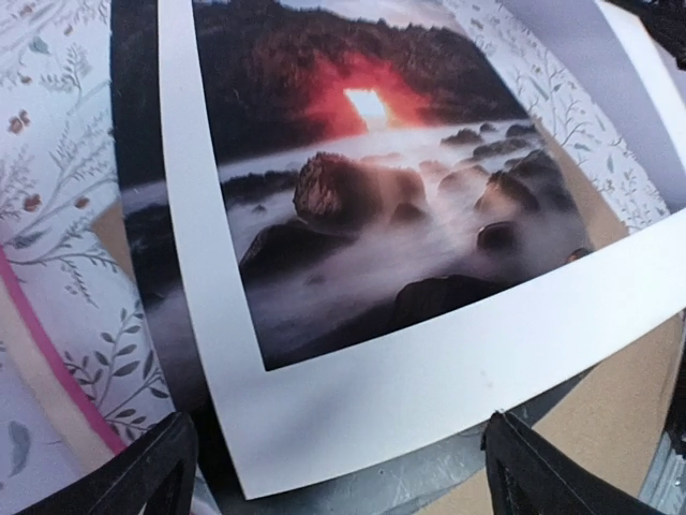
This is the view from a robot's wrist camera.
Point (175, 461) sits three inches from the camera.
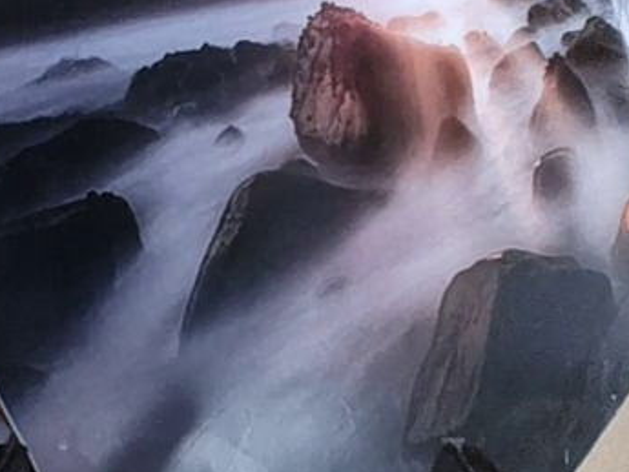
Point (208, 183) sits five inches from the camera.
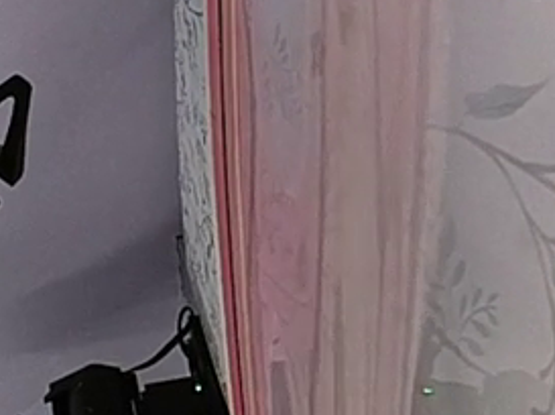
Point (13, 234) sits twenty-nine inches from the camera.
